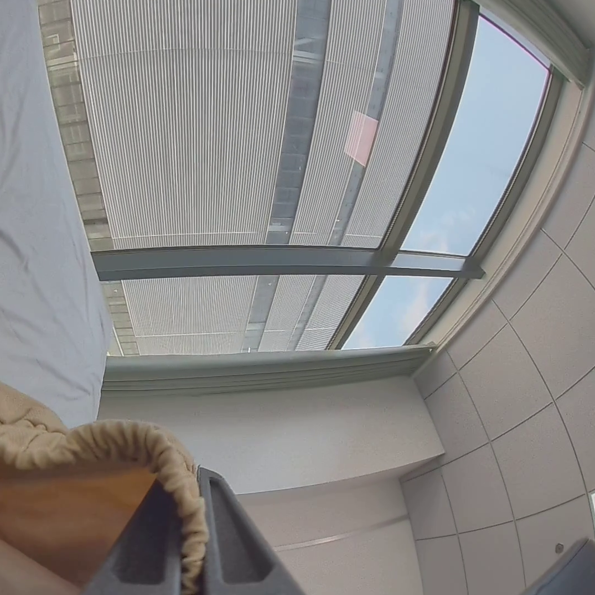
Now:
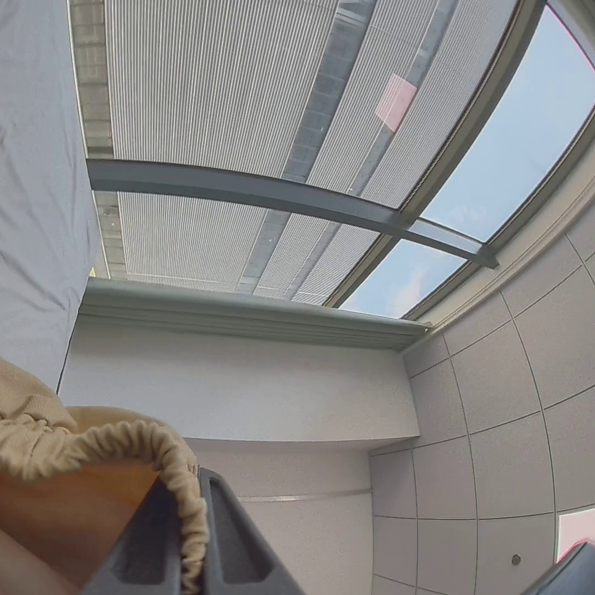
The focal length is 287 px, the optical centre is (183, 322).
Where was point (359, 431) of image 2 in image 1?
[384, 461]
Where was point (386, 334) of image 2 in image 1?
[392, 362]
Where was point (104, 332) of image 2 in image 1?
[126, 405]
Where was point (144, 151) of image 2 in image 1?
[142, 240]
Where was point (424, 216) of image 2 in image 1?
[404, 248]
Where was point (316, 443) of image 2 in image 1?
[343, 480]
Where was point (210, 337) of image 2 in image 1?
[225, 395]
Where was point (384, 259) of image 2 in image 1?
[376, 294]
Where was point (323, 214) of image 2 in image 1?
[309, 269]
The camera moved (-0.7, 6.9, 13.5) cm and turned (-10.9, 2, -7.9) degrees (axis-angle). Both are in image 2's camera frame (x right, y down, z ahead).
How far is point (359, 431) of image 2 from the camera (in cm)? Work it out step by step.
Same point in image 1: (384, 461)
Lens distortion: too large to triangulate
Estimated depth ≈ 194.6 cm
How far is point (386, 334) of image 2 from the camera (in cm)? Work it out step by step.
Same point in image 1: (392, 362)
Lens distortion: too large to triangulate
Estimated depth ≈ 206.1 cm
